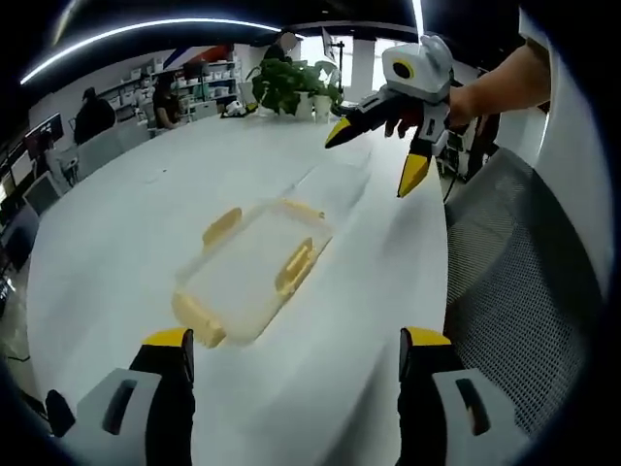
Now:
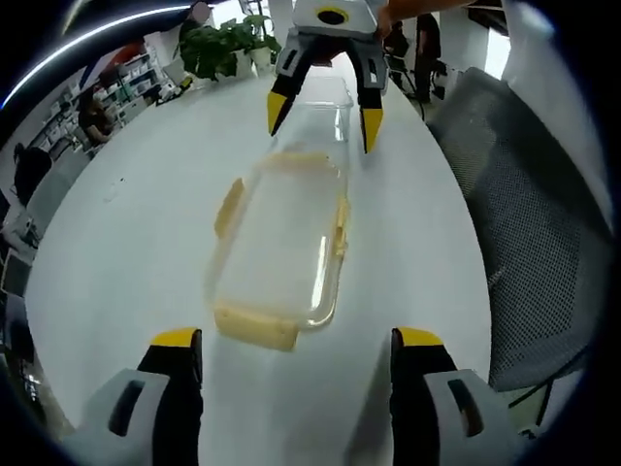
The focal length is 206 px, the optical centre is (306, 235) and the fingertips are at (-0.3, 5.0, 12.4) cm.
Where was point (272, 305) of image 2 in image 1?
[218, 311]
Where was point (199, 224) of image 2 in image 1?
[197, 231]
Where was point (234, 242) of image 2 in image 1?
[214, 255]
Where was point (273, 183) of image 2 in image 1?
[270, 221]
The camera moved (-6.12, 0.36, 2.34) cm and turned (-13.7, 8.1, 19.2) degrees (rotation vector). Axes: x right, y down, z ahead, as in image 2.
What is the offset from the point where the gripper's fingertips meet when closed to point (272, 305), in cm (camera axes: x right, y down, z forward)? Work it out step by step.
Match in image 1: (218, 311)
Lens distortion: too large to triangulate
Estimated depth: about 15.4 cm
Right of the camera: about -2.7 cm
Down from the camera: about 5.5 cm
Offset = (right, down, depth) - fingertips = (-2.7, 5.5, 15.4) - (-0.3, 5.0, 12.4) = (-2.4, 0.5, 3.0) cm
Would closing now pinch that exact spot? no
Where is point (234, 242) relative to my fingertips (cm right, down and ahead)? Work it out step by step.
Match in image 1: (214, 255)
Lens distortion: small
Corrected for the turn = (214, 255) rotated by (13.7, -8.1, -19.2) degrees = (183, 242)
Parallax in x = 183 - 234 = -51 px
Pixels from centre = 183 - 306 = -123 px
Depth = (focal length * move right - pixels from centre * move ahead) / parallax = (206 * (-6.12) - (-123) * 2.34) / (-51) = (-1260.72 - (-287.82)) / (-51) = -972.9 / (-51) = 19.1 cm
Right of the camera: about -7.0 cm
Down from the camera: about 0.6 cm
Offset = (right, down, depth) - fingertips = (-7.0, 0.6, 19.1) - (-0.3, 5.0, 12.4) = (-6.7, -4.4, 6.7) cm
Would closing now pinch that exact spot? no
